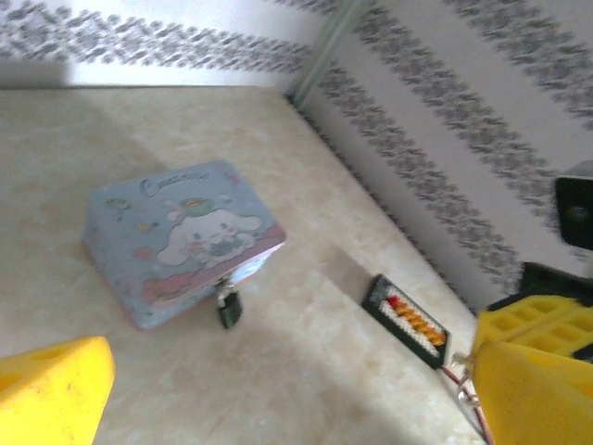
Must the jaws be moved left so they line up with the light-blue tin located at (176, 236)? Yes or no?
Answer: Yes
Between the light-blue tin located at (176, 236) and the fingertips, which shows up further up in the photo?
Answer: The light-blue tin located at (176, 236)
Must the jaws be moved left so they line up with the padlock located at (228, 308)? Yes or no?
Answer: Yes
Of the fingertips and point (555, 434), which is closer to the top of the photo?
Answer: The fingertips
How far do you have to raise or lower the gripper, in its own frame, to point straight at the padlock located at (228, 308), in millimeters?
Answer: Down: 174 mm
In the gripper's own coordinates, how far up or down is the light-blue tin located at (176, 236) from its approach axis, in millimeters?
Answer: Down: 89 mm
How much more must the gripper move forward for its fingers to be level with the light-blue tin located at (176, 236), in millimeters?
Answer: 236 mm
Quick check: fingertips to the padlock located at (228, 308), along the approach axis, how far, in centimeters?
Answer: 23.7 cm
